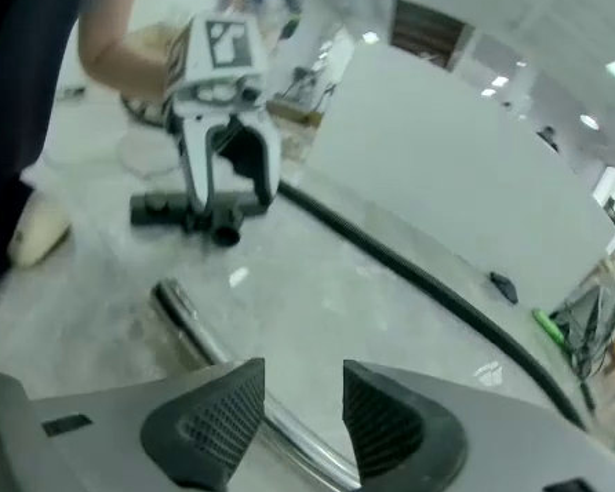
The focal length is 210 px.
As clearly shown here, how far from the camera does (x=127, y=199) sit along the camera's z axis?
334mm

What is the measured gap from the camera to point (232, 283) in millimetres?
278

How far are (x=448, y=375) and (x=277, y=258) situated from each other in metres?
0.35

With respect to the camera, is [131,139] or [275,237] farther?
[131,139]

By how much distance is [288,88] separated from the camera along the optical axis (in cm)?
366.2

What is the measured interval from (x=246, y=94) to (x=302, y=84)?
14.975 ft

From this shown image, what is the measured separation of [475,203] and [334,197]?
549 mm

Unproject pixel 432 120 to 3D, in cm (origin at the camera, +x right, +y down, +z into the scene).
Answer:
(45.5, -46.3, 63.7)

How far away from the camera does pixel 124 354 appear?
0.491 ft

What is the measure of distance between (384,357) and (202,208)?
0.29 m

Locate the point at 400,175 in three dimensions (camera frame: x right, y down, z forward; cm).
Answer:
(36.9, -28.2, 77.0)

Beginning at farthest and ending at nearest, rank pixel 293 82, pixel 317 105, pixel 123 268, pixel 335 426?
pixel 317 105
pixel 293 82
pixel 123 268
pixel 335 426

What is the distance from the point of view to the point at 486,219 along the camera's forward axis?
66.8cm

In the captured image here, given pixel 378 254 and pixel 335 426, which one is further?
pixel 378 254

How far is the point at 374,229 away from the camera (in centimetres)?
63.1

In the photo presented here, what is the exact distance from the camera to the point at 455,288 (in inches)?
20.06

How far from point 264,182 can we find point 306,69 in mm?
4916

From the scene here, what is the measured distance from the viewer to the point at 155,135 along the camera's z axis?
2.136ft

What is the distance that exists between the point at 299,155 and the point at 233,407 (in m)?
1.02

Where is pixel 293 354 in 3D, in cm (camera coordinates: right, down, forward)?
(-1.7, 12.7, 22.3)

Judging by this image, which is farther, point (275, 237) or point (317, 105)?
point (317, 105)

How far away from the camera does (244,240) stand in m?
0.36

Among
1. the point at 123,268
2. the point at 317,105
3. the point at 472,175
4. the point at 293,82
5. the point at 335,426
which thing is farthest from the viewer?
the point at 317,105
